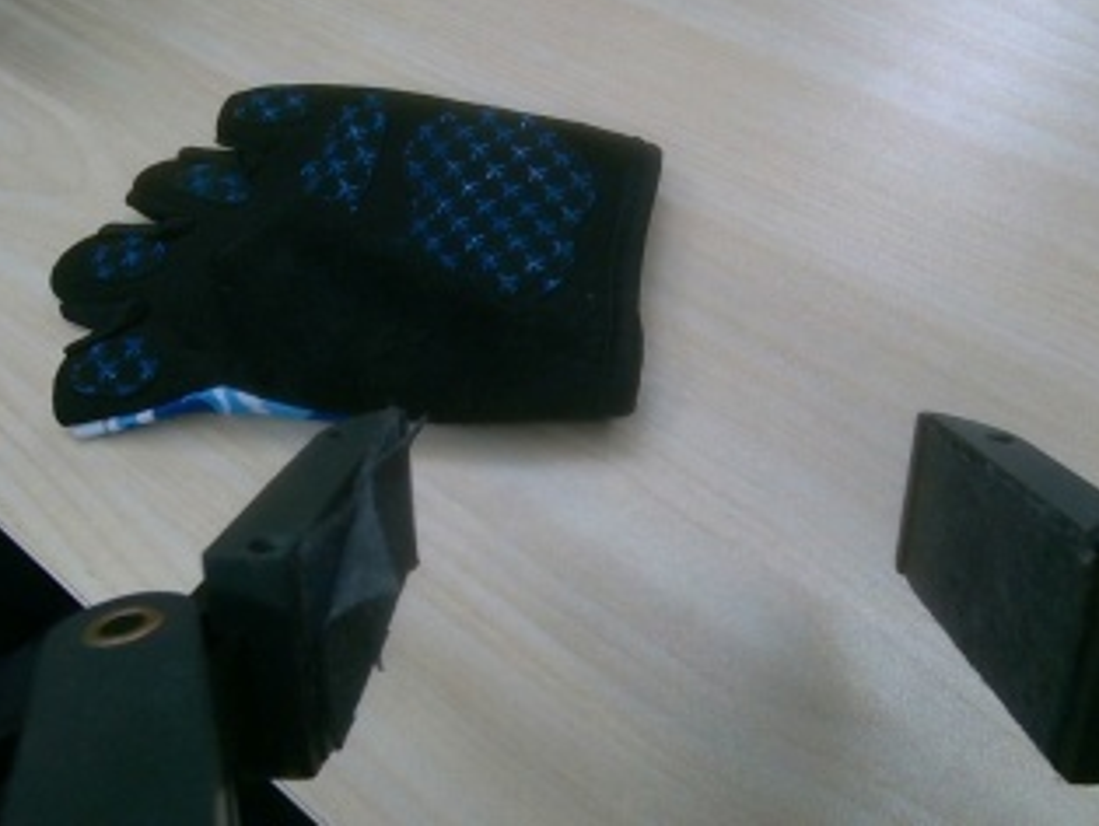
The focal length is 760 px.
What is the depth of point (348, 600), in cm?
7.5
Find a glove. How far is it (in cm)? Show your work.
Location: (376, 250)
Edges: (61, 256), (642, 251)
Apparent size = √((642 - 61)² + (256 - 251)²) = 581 px
Physical size ≈ 12.6 cm
Depth = focal length · physical size / apparent size = 760 · 12.6 / 581 = 16.5 cm
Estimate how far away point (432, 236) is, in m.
0.15
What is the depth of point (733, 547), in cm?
13.5
